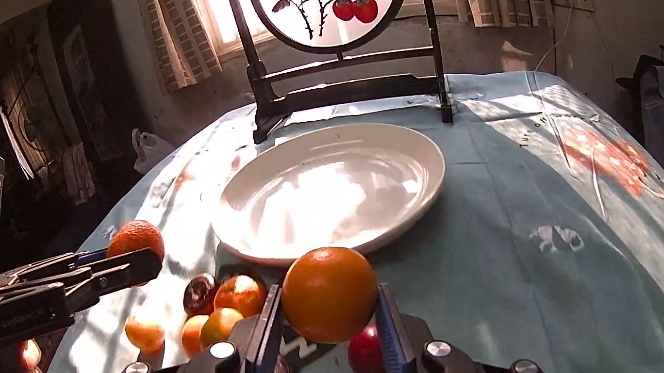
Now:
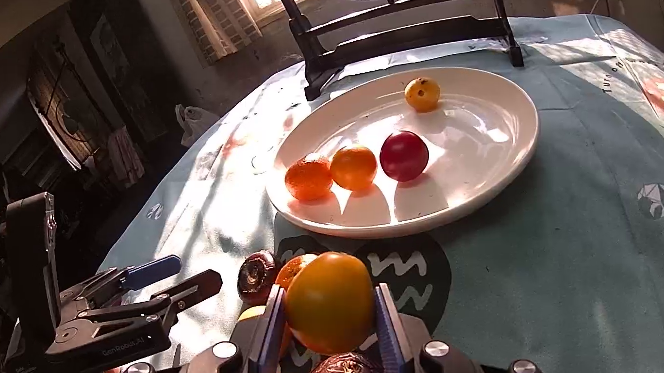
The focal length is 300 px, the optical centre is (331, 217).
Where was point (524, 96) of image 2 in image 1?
[437, 151]
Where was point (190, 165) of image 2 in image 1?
[144, 193]
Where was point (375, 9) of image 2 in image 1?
[325, 63]
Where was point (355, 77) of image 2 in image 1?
[299, 125]
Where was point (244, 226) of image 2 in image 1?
[190, 253]
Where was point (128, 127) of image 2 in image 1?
[84, 144]
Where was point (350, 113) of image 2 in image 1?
[290, 160]
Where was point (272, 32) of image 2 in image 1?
[232, 67]
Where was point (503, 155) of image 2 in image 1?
[411, 202]
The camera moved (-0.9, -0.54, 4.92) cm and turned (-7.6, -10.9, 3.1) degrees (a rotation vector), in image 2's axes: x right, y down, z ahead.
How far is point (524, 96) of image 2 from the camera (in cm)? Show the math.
Same point in image 1: (437, 151)
Lens distortion: too large to triangulate
Estimated depth ≈ 20.6 cm
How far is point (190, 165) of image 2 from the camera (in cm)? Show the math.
Same point in image 1: (144, 193)
Lens distortion: too large to triangulate
Estimated depth ≈ 46.9 cm
